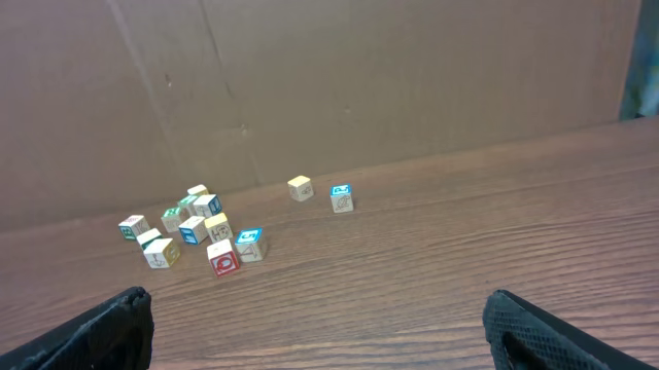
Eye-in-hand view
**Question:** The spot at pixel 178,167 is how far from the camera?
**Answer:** approx. 64.0 centimeters

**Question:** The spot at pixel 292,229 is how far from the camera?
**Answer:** approx. 48.1 centimeters

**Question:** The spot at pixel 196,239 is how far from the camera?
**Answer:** approx. 49.0 centimeters

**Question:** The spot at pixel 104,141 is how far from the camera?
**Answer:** approx. 62.3 centimeters

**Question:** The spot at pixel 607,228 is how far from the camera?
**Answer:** approx. 34.6 centimeters

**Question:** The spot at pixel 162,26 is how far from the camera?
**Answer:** approx. 52.8 centimeters

